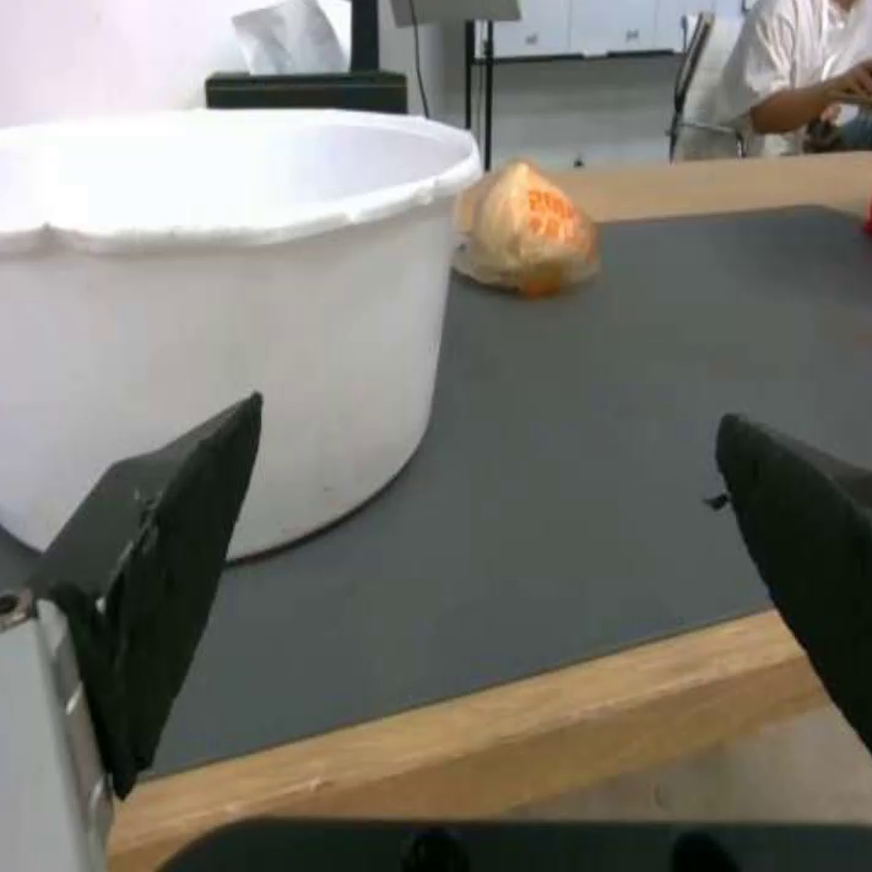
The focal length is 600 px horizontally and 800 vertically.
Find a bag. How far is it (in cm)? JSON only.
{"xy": [534, 244], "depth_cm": 38.3}
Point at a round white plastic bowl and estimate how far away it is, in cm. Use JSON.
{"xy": [96, 281], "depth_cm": 14.4}
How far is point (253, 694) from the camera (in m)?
0.167
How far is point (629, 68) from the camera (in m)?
3.049
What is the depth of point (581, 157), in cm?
316.0
